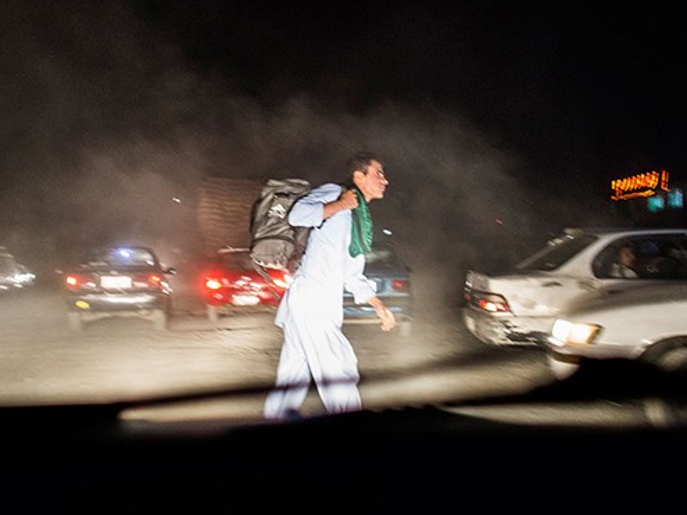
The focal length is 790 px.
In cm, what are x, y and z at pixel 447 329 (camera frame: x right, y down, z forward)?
(164, 114, 1246)

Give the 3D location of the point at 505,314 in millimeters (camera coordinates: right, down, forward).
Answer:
(1601, 561, 7808)

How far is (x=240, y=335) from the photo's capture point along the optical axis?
1123cm

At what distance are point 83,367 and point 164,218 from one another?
64.5ft

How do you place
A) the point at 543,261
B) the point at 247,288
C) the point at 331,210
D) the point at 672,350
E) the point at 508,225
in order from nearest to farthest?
the point at 331,210 < the point at 672,350 < the point at 543,261 < the point at 247,288 < the point at 508,225

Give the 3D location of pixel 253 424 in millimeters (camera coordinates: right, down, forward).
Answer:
(-620, 1145, 5412)

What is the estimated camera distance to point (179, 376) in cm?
779

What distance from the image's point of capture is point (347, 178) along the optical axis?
4.72 m

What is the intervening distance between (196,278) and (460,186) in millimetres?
12373

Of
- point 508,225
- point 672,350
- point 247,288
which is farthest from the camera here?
point 508,225

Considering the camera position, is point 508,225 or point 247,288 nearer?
point 247,288

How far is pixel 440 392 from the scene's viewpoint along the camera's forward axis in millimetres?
6926

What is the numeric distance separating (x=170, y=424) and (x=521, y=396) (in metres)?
2.94

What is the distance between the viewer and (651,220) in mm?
42893

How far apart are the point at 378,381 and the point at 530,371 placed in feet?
5.55

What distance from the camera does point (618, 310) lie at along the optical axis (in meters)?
5.47

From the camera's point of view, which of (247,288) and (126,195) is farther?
(126,195)

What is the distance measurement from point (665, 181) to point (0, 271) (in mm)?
32926

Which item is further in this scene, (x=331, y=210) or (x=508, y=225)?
(x=508, y=225)

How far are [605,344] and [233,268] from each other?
716cm

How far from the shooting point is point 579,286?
7659 millimetres

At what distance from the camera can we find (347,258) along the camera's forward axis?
184 inches

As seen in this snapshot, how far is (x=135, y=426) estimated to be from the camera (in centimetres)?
559
